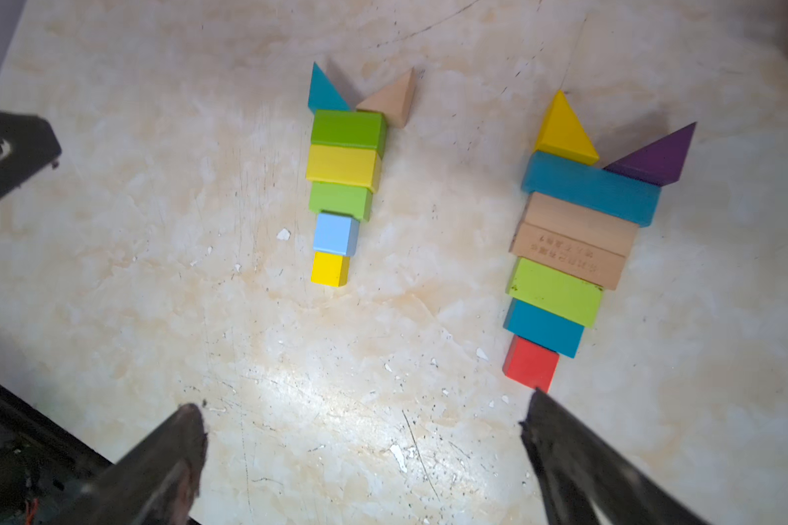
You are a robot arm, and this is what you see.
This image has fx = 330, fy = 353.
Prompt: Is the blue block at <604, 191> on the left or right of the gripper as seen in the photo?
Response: Right.

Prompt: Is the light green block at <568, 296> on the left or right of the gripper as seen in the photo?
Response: Right.

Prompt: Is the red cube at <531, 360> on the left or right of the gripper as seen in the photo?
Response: Right.

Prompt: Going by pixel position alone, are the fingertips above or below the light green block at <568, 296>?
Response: Below.

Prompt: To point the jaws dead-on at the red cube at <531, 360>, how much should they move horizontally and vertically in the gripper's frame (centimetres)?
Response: 12.3 cm right / 10.6 cm down.

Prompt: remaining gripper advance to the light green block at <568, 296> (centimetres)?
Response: 14.2 cm.

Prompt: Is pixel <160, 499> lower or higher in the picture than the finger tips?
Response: Lower.

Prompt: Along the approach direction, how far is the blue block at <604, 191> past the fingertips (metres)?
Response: 0.177 m.

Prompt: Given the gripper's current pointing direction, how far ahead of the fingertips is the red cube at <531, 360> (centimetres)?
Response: 12.2 cm.

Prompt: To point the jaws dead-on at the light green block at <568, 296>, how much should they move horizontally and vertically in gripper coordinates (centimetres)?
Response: 15.0 cm right / 6.6 cm down.

